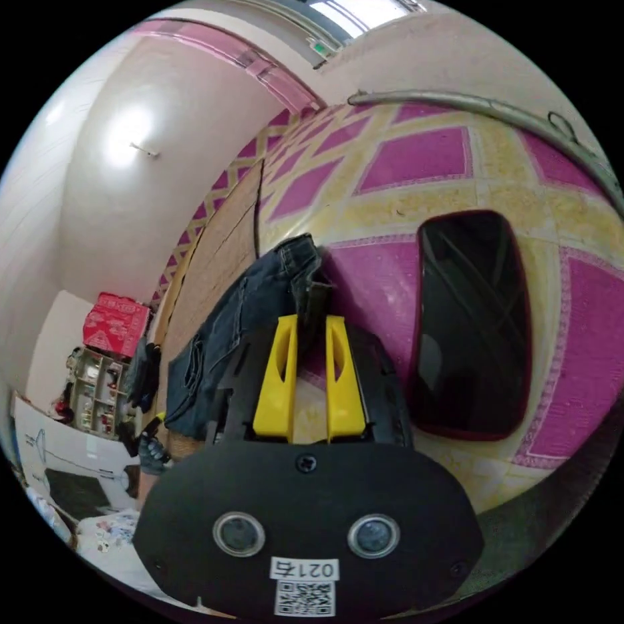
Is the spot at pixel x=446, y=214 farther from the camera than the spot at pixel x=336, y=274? No.
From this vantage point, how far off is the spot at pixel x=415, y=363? About 14.6 cm from the camera.
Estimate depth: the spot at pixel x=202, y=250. The spot at pixel x=202, y=250 sits about 121.4 cm away.
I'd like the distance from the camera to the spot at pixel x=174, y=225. Close to 185.2 cm.
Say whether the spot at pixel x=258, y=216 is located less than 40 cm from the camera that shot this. No.
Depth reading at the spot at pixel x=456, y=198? The depth is 16.5 cm.
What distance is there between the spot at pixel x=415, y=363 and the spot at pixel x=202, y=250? Estimated: 148.6 cm.
